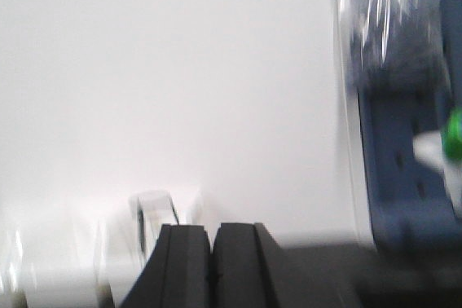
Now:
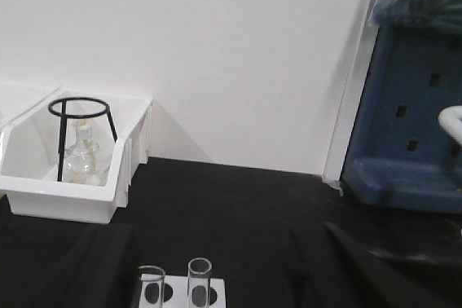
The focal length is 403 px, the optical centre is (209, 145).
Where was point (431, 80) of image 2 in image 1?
[413, 133]
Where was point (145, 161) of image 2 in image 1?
hidden
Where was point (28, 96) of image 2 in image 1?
[110, 206]
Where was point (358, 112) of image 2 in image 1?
[365, 169]
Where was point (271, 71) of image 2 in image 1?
[288, 151]
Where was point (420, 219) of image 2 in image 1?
[442, 245]
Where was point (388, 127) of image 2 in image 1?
[393, 176]
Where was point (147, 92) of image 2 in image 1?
[197, 186]
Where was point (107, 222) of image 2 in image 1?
hidden
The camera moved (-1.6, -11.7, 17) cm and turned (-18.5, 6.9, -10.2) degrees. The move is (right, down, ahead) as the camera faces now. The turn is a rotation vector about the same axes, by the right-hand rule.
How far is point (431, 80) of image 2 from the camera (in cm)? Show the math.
Same point in image 1: (413, 133)
Lens distortion: small
With the camera's turn undone = (413, 133) rotated by (18.5, -6.9, 10.2) degrees = (374, 35)
Shift in x = 374 - 431 = -57 px
Pixels from centre = 374 - 209 = 165 px
Depth = (focal length * move right - pixels from centre * move ahead) / shift = (403 * (-1.6) - 165 * 17) / (-57) = (-644.8 - 2805) / (-57) = -3449.8 / (-57) = 60.5 cm
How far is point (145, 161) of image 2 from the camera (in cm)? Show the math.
Same point in image 1: hidden, so can't triangulate
Depth: about 69.4 cm
